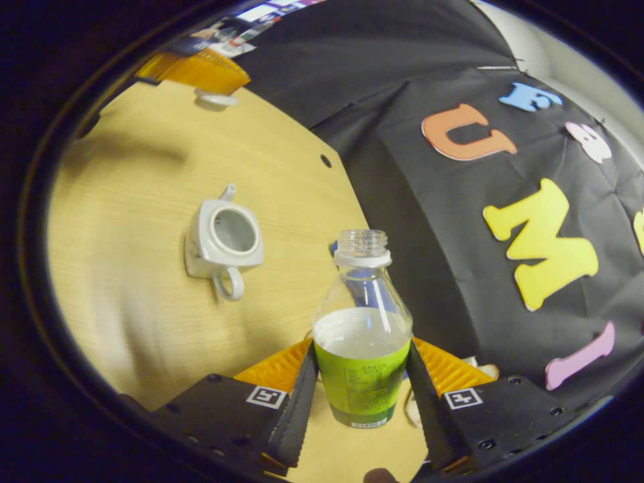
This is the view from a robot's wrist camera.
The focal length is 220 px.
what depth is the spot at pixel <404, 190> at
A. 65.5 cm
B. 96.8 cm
A
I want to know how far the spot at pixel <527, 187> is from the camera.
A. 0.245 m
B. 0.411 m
B
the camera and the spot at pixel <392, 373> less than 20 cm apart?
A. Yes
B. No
A
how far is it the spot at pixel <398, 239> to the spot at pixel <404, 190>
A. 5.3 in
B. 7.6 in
B
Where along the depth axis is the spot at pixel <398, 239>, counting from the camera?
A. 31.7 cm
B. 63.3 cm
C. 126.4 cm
B
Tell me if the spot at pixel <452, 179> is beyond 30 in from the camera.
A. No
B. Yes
A
